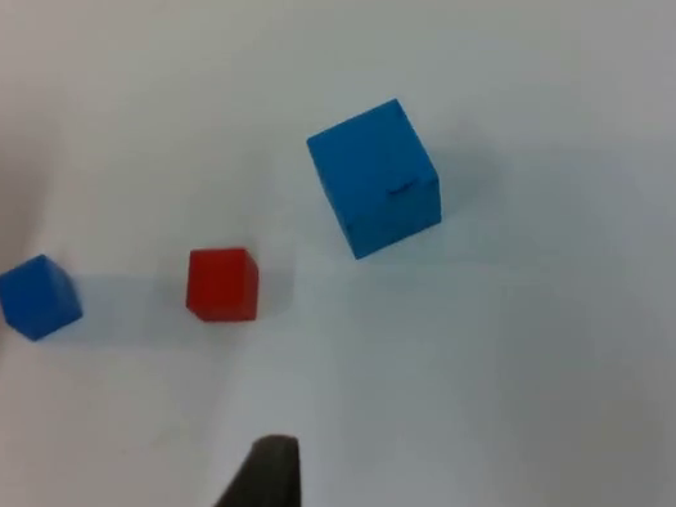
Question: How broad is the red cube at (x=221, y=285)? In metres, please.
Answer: 0.04 m.

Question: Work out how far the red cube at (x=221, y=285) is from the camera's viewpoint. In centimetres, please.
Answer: 39 cm.

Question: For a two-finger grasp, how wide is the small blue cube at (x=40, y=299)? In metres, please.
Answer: 0.04 m.

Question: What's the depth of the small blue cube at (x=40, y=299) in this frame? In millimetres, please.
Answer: 398 mm.

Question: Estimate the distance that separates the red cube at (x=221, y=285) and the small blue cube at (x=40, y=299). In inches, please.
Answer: 4 in.

